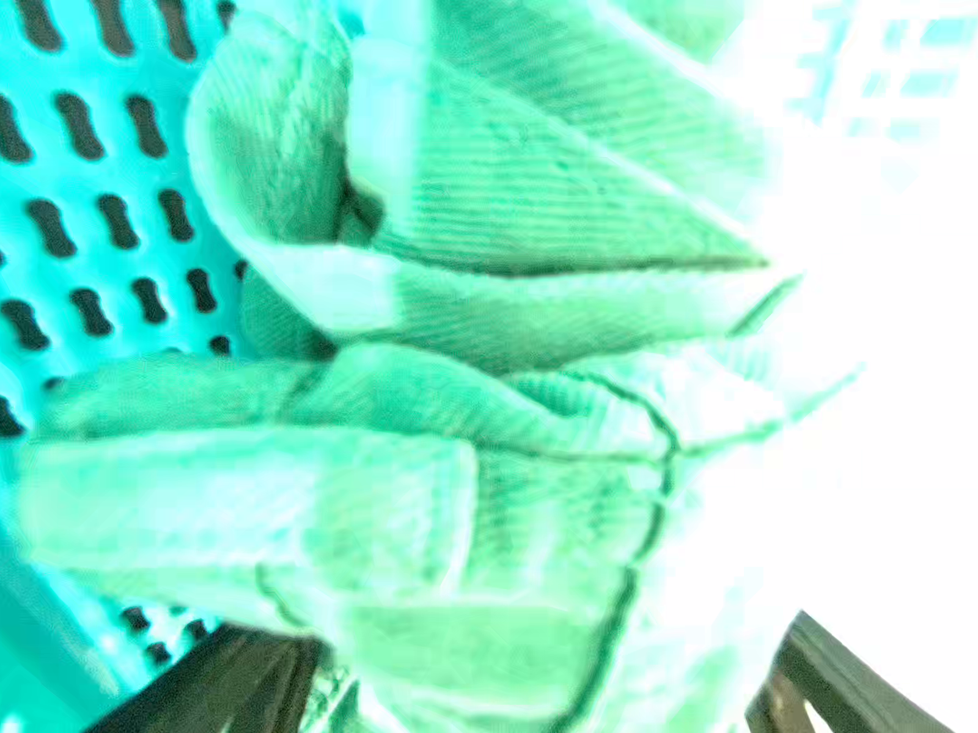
Question: Report the depth value at the turquoise basket at 74,95. Answer in cm. Reply in plain English.
Answer: About 6.8 centimeters from the camera.

Question: For alignment with the turquoise basket at 74,95, would you move the gripper left or right? Reply in plain English.
Answer: left

